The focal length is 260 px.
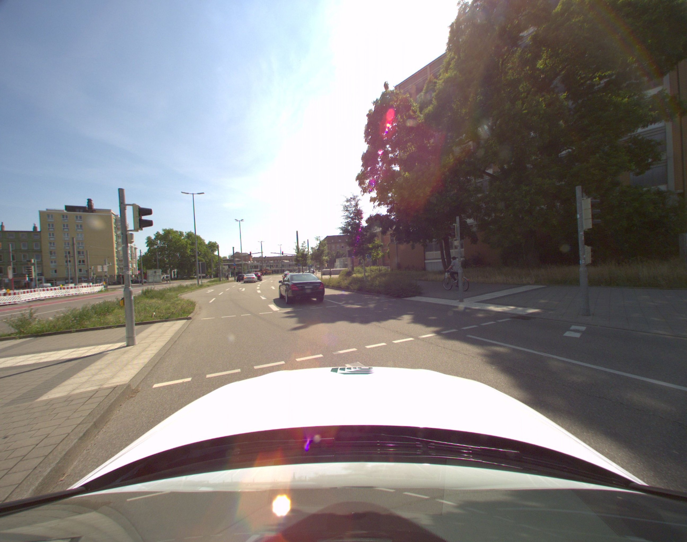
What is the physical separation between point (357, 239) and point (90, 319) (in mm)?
13431

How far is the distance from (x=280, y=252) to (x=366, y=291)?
4478cm

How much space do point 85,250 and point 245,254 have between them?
63814 millimetres

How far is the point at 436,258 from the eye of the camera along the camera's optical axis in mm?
35403

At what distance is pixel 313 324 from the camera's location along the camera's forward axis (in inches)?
294

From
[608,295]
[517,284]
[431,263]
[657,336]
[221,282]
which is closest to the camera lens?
[657,336]

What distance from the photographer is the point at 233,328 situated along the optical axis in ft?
23.7

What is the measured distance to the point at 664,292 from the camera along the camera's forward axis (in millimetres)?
8705

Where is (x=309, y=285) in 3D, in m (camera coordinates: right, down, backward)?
(-1.78, 0.74, -11.84)

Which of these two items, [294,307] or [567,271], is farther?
[567,271]

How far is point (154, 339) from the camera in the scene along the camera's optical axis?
6.19m

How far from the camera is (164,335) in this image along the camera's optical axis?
6.64 m

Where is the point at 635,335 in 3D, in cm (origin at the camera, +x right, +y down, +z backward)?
(566, 130, -507)

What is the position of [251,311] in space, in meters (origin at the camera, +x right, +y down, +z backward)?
(-3.93, 1.69, -10.48)

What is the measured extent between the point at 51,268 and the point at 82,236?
11.8m

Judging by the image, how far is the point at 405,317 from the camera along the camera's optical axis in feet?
25.7

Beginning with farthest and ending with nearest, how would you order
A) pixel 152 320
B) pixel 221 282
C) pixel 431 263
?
1. pixel 221 282
2. pixel 431 263
3. pixel 152 320

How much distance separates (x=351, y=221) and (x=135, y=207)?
1269cm

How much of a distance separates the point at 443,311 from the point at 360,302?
447 centimetres

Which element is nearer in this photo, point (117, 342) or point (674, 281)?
point (117, 342)

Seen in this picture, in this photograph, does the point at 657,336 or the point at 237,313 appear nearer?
the point at 657,336

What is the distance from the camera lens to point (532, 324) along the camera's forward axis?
6.39 m

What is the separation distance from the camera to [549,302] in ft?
28.9
